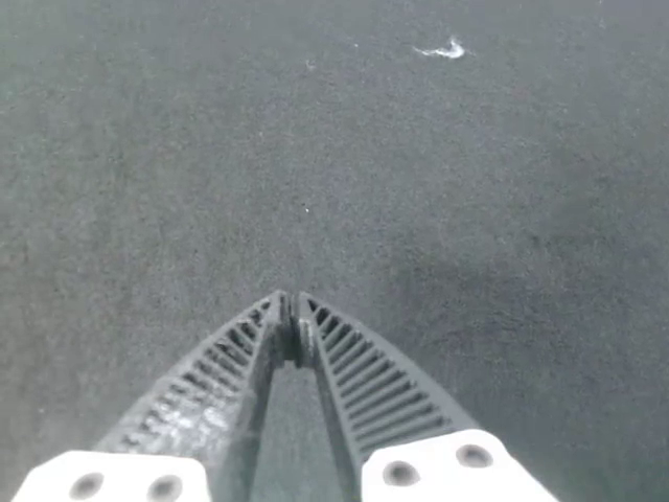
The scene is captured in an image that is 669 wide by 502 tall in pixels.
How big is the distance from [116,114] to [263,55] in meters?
0.08

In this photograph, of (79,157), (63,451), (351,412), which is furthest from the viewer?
(79,157)

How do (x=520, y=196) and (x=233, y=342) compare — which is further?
(x=520, y=196)

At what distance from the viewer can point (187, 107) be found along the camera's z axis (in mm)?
241

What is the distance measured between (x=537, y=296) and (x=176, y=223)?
156mm

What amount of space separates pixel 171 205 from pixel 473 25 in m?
0.17

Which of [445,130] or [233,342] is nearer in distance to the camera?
[233,342]

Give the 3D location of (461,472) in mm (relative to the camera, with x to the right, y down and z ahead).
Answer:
(21, 36, 75)

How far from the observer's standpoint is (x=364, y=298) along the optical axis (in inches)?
7.56

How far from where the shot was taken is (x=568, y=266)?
189 millimetres

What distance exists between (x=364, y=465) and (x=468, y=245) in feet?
0.44

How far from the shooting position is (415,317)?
18.7 centimetres

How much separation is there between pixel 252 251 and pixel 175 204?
1.79 inches

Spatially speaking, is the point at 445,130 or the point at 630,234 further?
the point at 445,130

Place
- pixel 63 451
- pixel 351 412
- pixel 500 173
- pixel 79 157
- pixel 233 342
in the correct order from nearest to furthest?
pixel 351 412 < pixel 233 342 < pixel 63 451 < pixel 500 173 < pixel 79 157

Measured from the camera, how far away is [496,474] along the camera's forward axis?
0.07 m

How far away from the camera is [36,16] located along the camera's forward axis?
28.0 cm

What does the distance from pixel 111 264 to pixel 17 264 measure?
4.5 centimetres

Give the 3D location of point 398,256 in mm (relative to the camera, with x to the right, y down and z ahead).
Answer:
(29, 5, 198)

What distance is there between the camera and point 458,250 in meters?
0.20

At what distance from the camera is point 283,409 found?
0.18 metres

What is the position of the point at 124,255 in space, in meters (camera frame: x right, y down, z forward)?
(-0.090, 0.005, 0.211)

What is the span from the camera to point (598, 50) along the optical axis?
0.23 m
